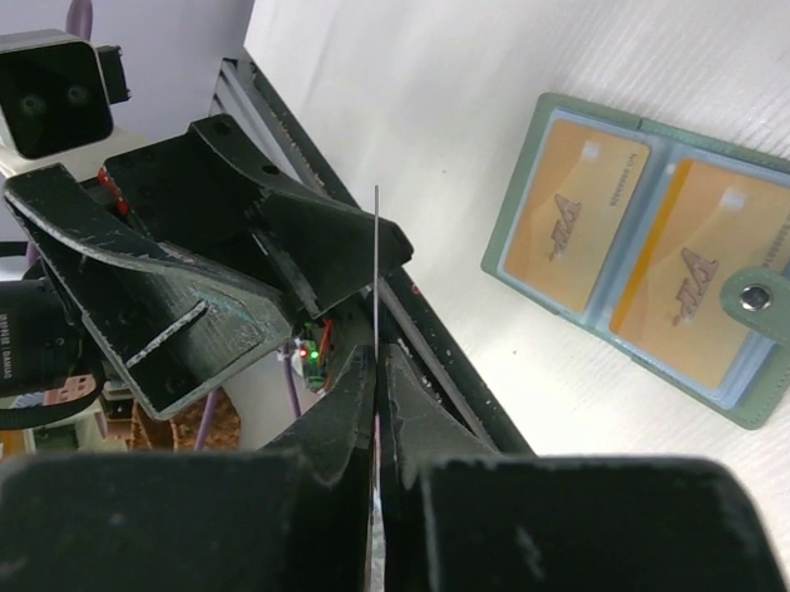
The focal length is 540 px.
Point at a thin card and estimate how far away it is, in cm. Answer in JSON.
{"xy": [734, 221], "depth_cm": 21.6}
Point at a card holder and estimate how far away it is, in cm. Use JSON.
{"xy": [696, 246], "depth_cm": 22.8}
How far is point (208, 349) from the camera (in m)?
0.184
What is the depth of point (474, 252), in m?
0.338
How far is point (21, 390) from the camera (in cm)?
25.1
